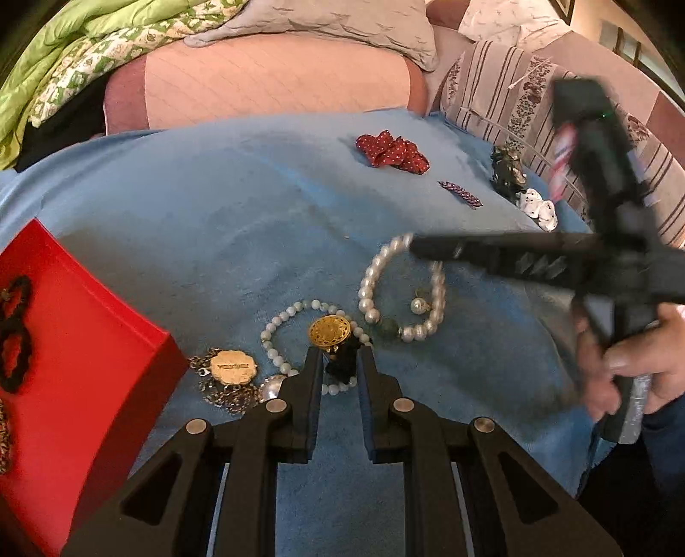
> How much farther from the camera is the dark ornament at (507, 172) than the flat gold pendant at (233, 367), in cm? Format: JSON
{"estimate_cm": 25.2}
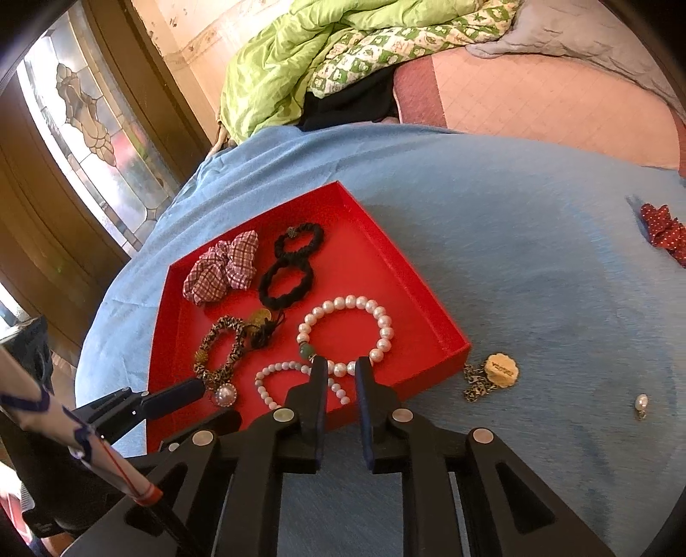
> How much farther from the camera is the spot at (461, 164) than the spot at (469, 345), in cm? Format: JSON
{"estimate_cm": 17.6}
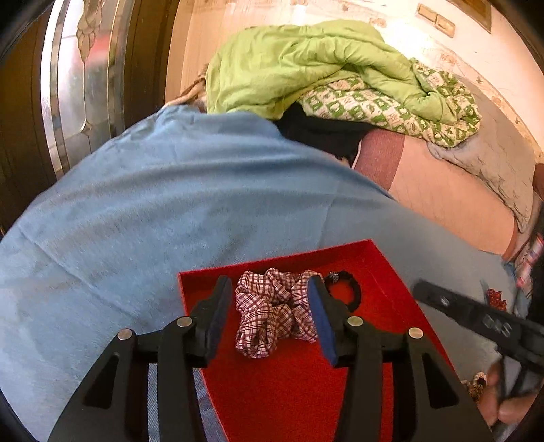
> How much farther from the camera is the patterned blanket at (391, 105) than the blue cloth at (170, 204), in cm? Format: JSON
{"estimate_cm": 16.5}
